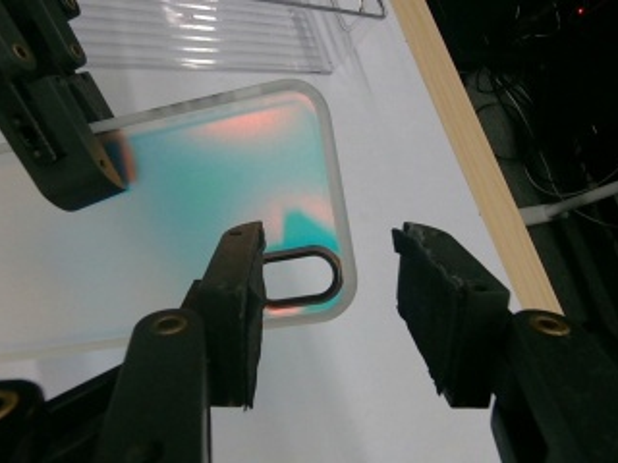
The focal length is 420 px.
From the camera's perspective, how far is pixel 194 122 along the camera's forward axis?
0.467ft

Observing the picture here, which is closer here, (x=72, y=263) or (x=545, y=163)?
(x=72, y=263)

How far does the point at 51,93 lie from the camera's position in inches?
4.85

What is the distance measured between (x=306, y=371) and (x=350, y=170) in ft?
0.538

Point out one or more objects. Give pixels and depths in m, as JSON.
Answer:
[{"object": "case", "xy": [180, 220], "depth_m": 0.149}, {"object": "ribbed tray", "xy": [219, 31], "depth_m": 0.324}]

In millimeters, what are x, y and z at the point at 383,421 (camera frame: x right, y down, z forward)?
(51, 131, 290)

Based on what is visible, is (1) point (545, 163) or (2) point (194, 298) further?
(1) point (545, 163)

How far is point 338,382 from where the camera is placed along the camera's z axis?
0.283m

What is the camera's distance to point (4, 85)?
11.7cm

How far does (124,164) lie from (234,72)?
0.201 metres

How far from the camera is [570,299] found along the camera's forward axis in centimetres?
153.1

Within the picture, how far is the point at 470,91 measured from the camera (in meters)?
1.640

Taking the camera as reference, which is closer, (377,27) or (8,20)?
(8,20)

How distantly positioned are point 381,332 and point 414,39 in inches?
13.55

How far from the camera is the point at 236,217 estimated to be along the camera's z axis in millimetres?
147

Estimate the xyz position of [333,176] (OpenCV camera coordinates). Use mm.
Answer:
(8, -19, 143)

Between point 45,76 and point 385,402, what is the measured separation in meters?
0.273

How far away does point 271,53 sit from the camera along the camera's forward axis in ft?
1.127
